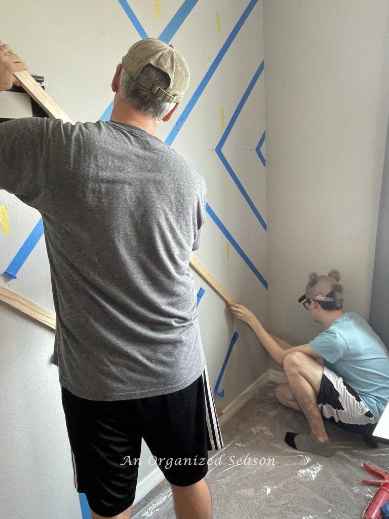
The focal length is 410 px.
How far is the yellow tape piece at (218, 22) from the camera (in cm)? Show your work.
Opposite edges: (217, 12), (219, 32)
True span ≈ 9.9 cm
Span in the image = √((219 − 217)² + (32 − 12)²) = 20 px
Depth = focal length × true span ÷ span in the image = 410 × 9.9 ÷ 20 = 202.9 cm
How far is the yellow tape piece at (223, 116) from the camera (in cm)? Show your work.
Opposite edges: (222, 106), (223, 128)
True span ≈ 11.5 cm
Span in the image = √((223 − 222)² + (128 − 106)²) = 22 px
Depth = focal length × true span ÷ span in the image = 410 × 11.5 ÷ 22 = 214.3 cm
